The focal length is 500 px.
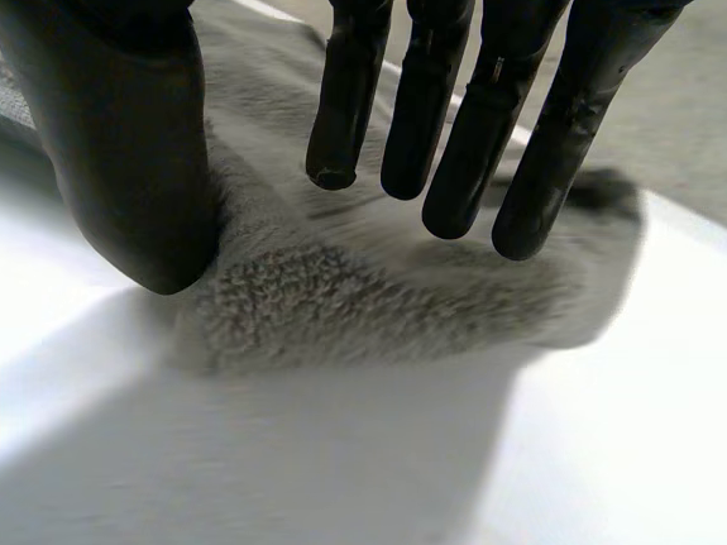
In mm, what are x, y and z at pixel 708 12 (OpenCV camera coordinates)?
(332, -251, 472)

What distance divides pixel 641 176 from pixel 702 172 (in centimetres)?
5.6

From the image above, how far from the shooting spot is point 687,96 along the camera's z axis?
503 mm

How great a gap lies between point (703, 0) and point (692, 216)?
0.210m

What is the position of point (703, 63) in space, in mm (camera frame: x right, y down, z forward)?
(338, -207, 487)

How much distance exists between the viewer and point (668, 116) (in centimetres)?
51.6

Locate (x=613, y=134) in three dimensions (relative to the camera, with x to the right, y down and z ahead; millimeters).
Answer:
(275, -152, 543)

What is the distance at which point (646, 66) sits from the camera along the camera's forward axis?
20.00 inches

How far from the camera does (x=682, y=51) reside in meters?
0.491

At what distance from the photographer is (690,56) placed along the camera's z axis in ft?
1.606

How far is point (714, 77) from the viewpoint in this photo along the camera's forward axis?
48.7 centimetres

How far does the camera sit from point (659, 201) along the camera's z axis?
0.529 meters

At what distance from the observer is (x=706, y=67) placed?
0.488 metres

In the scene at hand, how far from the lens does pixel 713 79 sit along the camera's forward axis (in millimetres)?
488
